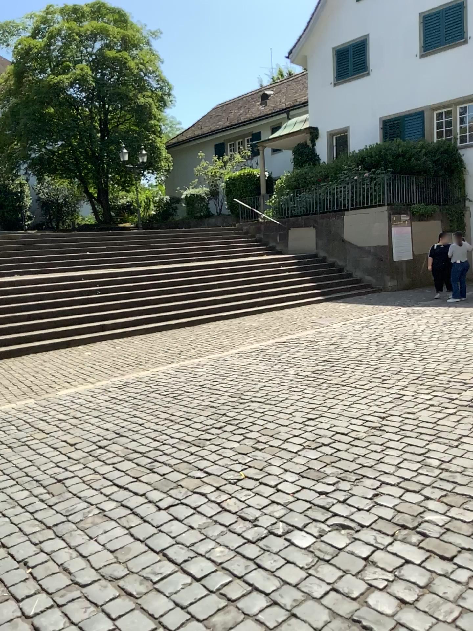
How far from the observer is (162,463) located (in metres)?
3.90

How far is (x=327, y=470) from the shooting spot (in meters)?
3.53

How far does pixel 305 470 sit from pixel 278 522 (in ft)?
2.37

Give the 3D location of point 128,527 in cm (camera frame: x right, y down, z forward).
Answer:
(-62, 121, 294)

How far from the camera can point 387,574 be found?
7.71 ft

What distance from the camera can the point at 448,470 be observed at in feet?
11.0

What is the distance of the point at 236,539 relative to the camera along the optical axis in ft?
8.96

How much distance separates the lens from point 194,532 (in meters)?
2.84

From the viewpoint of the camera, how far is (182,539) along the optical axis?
109 inches

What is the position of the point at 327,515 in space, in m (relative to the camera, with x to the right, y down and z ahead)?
(0.50, 1.13, 2.92)

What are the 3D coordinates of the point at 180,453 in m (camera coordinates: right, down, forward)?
(-0.45, 1.09, 4.07)

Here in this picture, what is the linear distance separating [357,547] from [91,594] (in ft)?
4.21

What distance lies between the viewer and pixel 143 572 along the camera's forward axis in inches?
99.2

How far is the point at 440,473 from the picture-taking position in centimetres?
332
